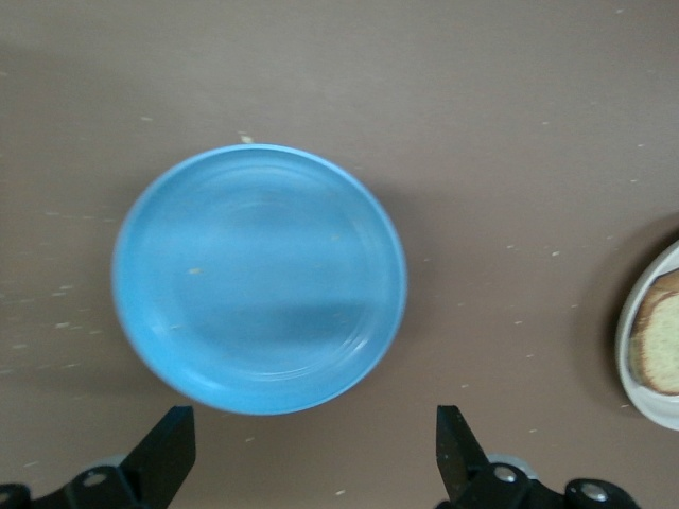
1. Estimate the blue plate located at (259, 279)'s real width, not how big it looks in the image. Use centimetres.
About 20.0 centimeters.
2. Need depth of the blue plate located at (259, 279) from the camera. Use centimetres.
About 30.3 centimeters.
